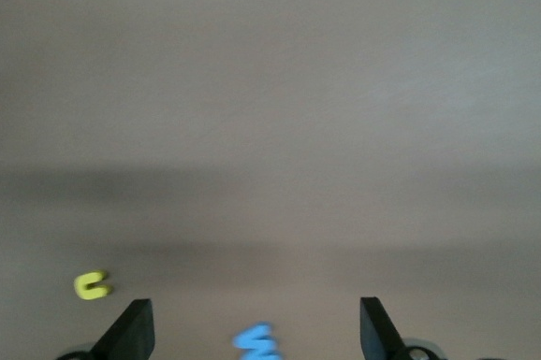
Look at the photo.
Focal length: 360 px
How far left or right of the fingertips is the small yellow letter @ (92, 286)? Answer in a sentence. Lining my fingers up with the small yellow letter @ (92, 286) takes a sideways move of 15.9 centimetres left.
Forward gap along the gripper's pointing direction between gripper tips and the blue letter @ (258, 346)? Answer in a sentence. To be level with the blue letter @ (258, 346), the gripper must still advance 14.3 centimetres.
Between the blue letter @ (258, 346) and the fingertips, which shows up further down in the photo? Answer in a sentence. The blue letter @ (258, 346) is further down in the photo.
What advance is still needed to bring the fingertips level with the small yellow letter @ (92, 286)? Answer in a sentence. The small yellow letter @ (92, 286) lies ahead of the gripper tips, along the gripper axis, by 15.8 centimetres.
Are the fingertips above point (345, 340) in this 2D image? Yes.
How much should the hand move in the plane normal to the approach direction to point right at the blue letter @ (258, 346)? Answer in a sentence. The alignment correction needed for the blue letter @ (258, 346) in the gripper's frame is 0.7 centimetres left and 11.2 centimetres down.
